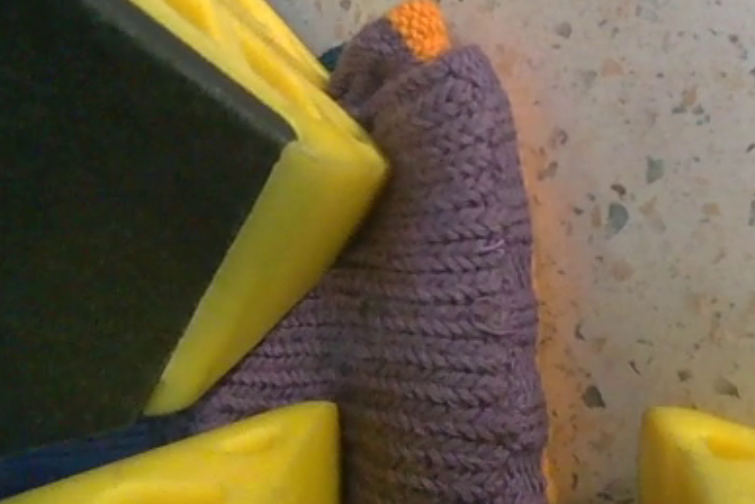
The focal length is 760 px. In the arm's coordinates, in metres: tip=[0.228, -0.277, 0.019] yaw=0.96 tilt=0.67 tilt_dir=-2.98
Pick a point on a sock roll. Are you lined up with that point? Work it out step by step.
Sock roll: at (440, 325)
Going straight down, the gripper lands at: (488, 448)
Error right in the image ≈ -0.003 m
Error up in the image ≈ 0.016 m
Image right, in the arm's axes = (cos(yaw), sin(yaw)) = (cos(0.96), sin(0.96)) = (0.574, 0.819)
Image up, in the arm's axes = (-sin(yaw), cos(yaw)) = (-0.819, 0.574)
Move = error right × image right + error up × image up = -0.003 × (0.574, 0.819) + 0.016 × (-0.819, 0.574) = (-0.015, 0.007) m
Goal = tip + move = (0.228, -0.277) + (-0.015, 0.007) = (0.213, -0.270) m
Length of the move = √((-0.015)² + 0.007²) = 0.017 m
Lined up (within 0.02 m)? 0.017 < 0.02, so yes
